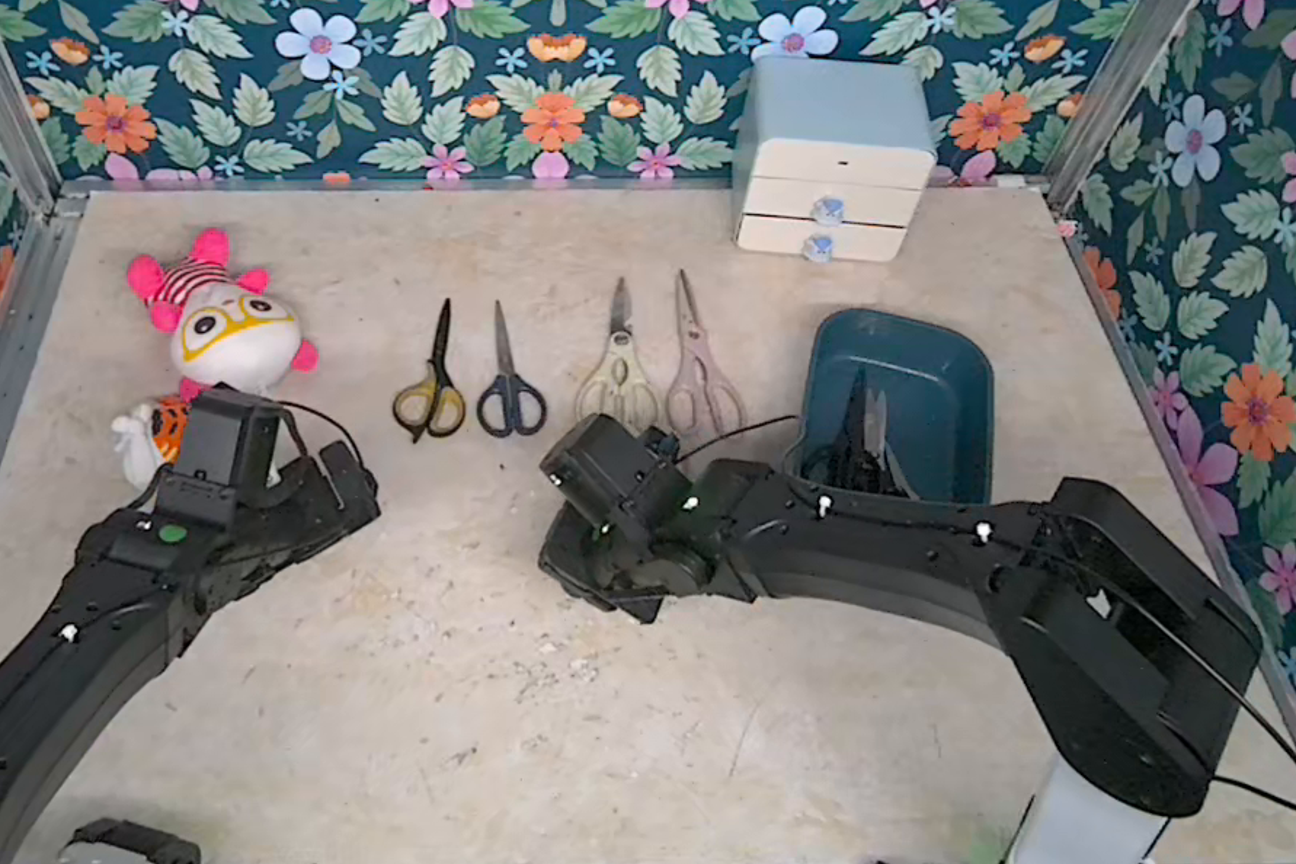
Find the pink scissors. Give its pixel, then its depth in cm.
(698, 399), 105.0 cm
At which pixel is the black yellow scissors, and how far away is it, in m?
(434, 403), 1.036 m
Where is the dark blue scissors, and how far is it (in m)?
(509, 402), 1.048 m
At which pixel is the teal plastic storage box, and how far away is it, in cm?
(888, 397), 104.2 cm
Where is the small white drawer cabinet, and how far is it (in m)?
(829, 154), 1.060 m
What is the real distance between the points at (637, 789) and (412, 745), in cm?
17.9
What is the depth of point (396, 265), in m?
1.169
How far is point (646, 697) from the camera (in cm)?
86.5
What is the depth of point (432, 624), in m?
0.909
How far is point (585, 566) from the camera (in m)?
0.806
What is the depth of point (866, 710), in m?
0.857
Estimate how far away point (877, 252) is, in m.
1.149
